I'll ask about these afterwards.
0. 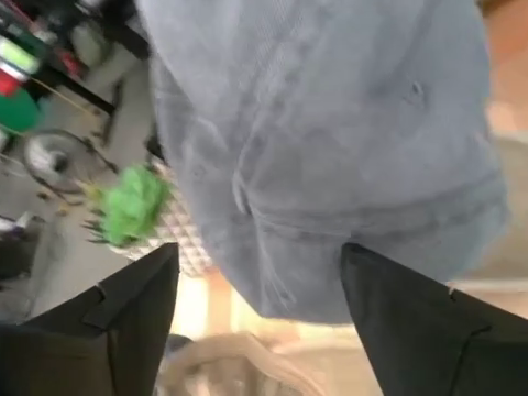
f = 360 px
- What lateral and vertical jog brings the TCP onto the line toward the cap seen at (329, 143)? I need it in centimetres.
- 2.1 cm right, then 3.6 cm up
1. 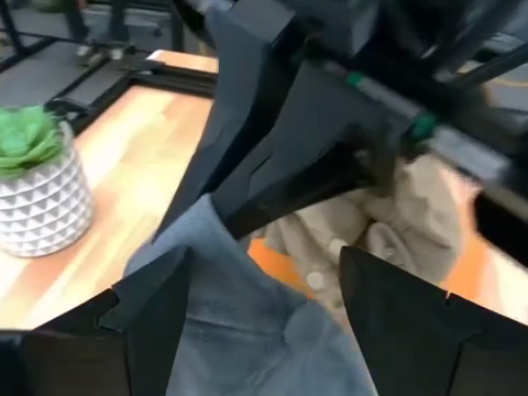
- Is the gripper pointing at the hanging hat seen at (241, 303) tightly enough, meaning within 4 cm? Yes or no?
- Yes
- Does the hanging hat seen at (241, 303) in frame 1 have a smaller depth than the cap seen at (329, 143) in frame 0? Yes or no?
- No
